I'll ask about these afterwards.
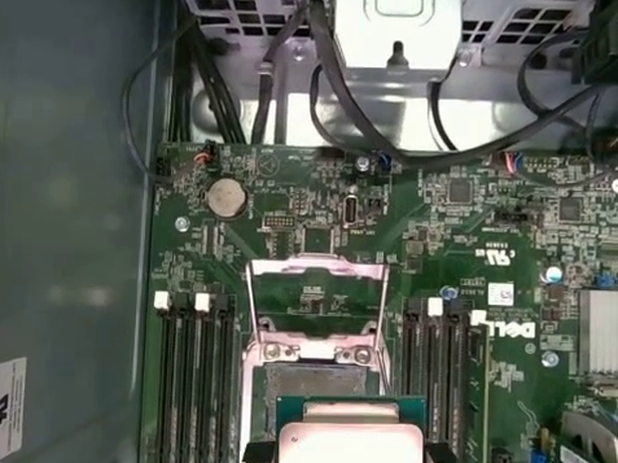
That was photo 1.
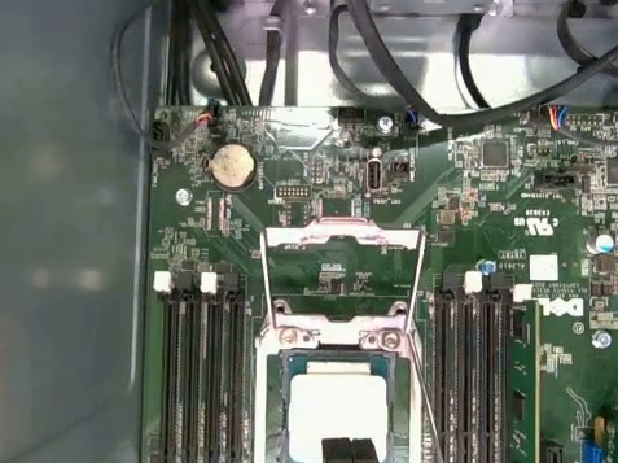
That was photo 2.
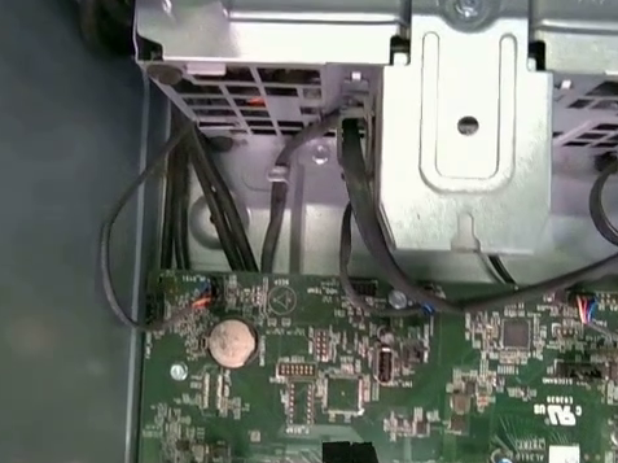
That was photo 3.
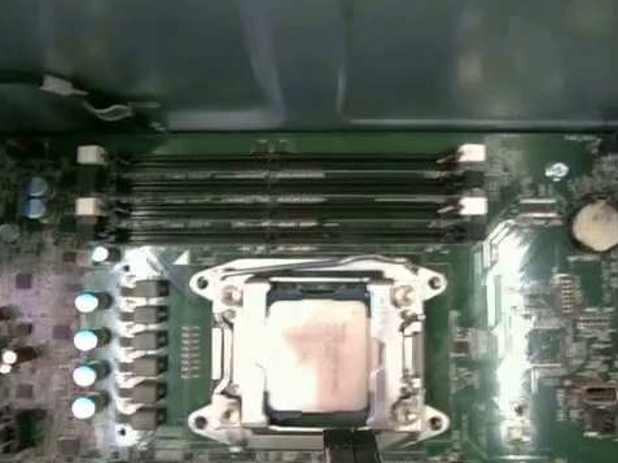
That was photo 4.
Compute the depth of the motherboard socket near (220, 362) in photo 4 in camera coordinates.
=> 8.0 inches
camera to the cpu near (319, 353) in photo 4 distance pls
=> 7.8 inches
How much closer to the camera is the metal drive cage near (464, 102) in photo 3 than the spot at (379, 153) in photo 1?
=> 5.0 inches
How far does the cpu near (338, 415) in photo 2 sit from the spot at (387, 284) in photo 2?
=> 2.5 inches
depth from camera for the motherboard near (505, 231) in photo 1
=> 10.5 inches
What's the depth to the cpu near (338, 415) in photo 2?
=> 8.8 inches
